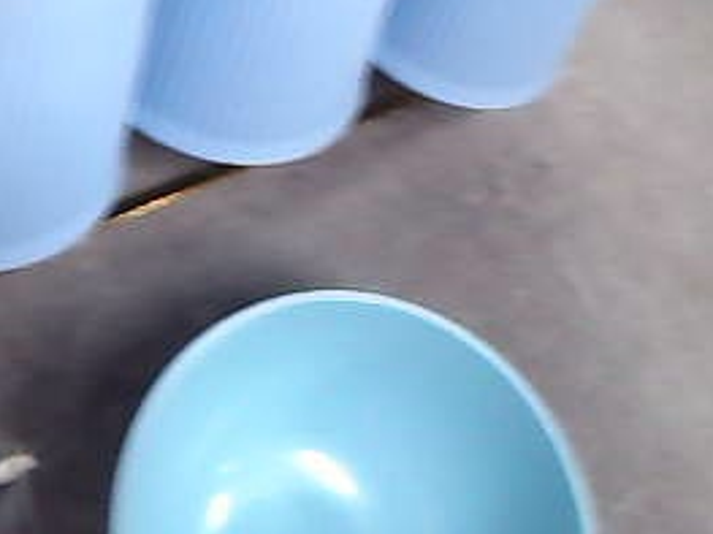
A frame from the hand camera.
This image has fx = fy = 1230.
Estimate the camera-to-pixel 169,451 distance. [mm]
299 millimeters
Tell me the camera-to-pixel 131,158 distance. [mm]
382 millimeters
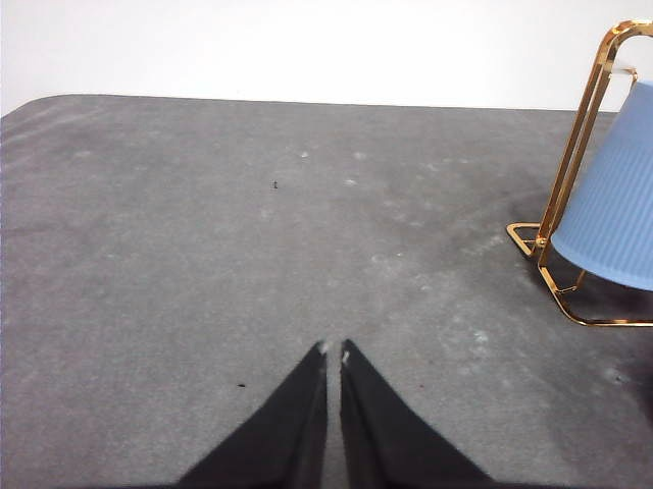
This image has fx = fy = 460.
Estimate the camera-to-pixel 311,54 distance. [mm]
667 millimeters
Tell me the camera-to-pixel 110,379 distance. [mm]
260 millimeters
